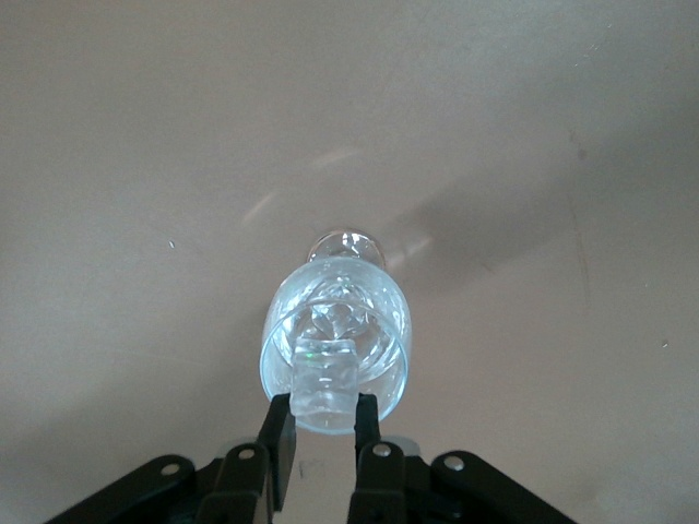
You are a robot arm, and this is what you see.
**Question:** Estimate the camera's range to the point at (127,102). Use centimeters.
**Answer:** 34.4 cm.

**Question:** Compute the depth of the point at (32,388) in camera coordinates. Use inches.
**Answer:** 15.8 in.

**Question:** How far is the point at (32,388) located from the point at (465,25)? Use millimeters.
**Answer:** 504 mm.

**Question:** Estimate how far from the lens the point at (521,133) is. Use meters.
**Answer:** 0.344 m.

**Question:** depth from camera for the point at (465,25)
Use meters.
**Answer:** 0.328 m.

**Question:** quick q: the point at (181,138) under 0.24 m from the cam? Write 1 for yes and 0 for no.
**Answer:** 0

